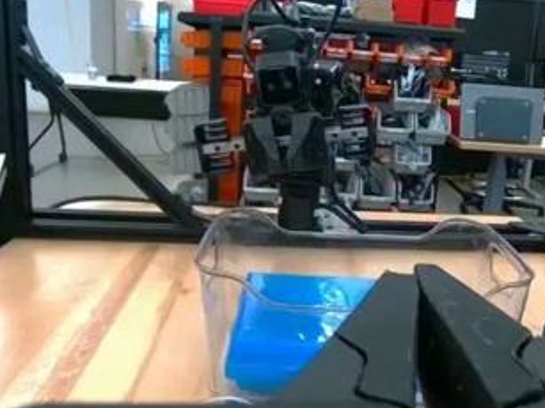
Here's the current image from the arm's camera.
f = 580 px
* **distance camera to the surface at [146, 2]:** 483 centimetres
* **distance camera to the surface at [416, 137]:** 221 centimetres
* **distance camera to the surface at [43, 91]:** 74 centimetres
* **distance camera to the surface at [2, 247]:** 75 centimetres
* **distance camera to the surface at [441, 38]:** 230 centimetres
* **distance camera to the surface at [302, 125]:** 58 centimetres
